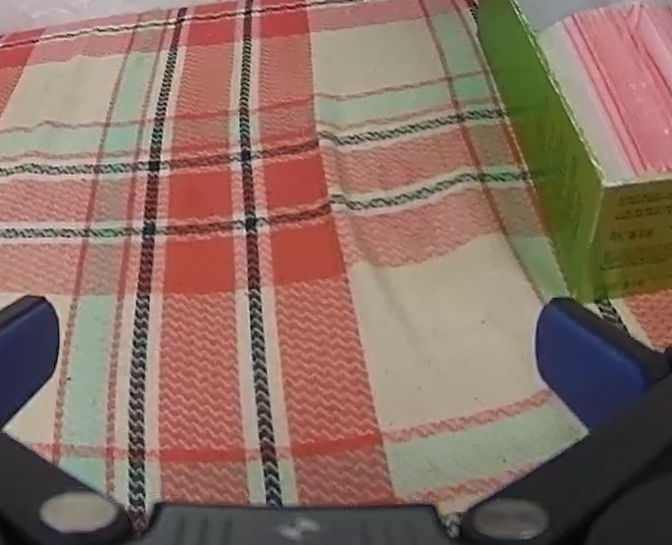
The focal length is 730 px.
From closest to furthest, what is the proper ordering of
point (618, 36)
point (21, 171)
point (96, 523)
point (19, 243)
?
point (96, 523) < point (618, 36) < point (19, 243) < point (21, 171)

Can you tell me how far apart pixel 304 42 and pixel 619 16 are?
0.207 metres

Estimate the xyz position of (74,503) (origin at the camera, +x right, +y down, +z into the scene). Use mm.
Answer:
(-25, 23, 65)

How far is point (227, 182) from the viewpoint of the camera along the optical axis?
1.184 feet

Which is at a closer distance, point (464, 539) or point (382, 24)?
point (464, 539)

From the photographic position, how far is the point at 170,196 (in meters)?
0.358

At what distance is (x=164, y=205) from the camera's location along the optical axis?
0.354 meters

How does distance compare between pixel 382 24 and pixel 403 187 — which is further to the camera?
pixel 382 24

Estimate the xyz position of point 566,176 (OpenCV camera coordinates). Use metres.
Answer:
(0.092, -0.036, 0.280)

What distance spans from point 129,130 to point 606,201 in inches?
10.50

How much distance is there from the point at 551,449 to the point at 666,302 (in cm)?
8.5

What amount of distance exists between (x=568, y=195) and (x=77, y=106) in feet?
0.956

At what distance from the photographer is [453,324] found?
0.290 meters

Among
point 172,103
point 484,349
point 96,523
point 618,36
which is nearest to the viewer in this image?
point 96,523

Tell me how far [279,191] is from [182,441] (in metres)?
0.137

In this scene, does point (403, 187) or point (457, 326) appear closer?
point (457, 326)

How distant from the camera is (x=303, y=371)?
0.935ft

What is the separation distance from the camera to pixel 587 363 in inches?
4.74

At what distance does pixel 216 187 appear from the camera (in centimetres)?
36.0

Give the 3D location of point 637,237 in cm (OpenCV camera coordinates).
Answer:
(11.4, -1.0, 26.1)

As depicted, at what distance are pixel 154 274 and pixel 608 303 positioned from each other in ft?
0.646

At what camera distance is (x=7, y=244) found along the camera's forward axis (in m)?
0.339

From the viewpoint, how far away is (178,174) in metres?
0.369
